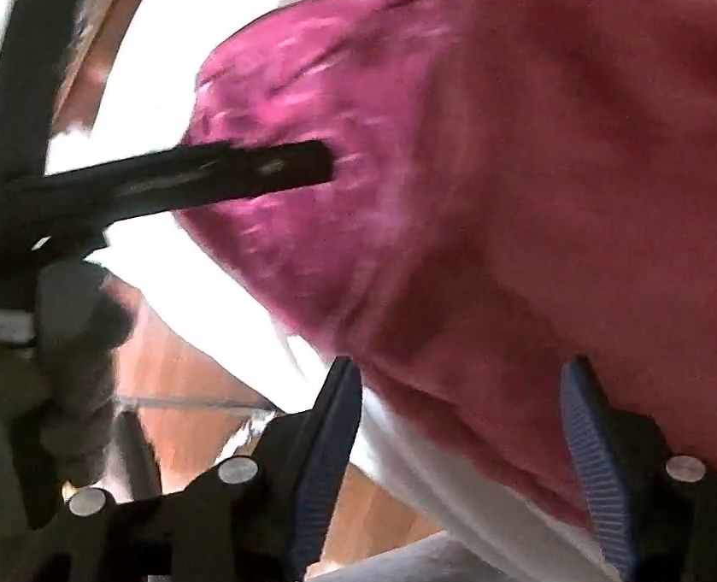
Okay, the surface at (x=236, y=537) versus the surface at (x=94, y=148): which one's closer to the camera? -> Between the surface at (x=236, y=537) and the surface at (x=94, y=148), the one more in the foreground is the surface at (x=236, y=537).
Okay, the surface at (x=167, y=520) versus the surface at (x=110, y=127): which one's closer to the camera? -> Between the surface at (x=167, y=520) and the surface at (x=110, y=127), the one more in the foreground is the surface at (x=167, y=520).
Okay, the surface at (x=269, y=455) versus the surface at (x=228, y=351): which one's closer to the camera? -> Between the surface at (x=269, y=455) and the surface at (x=228, y=351), the one more in the foreground is the surface at (x=269, y=455).
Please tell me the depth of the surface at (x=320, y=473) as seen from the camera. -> The surface at (x=320, y=473) appears at a camera distance of 9.4 centimeters.
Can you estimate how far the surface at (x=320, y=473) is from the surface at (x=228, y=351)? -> The vector from the surface at (x=228, y=351) to the surface at (x=320, y=473) has a length of 32.4 centimeters.
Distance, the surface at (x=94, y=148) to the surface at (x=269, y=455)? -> The segment joining the surface at (x=94, y=148) and the surface at (x=269, y=455) has a length of 91.2 centimeters.
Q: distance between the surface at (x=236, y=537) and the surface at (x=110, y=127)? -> Measured in 3D, the distance from the surface at (x=236, y=537) to the surface at (x=110, y=127) is 87.3 centimeters.
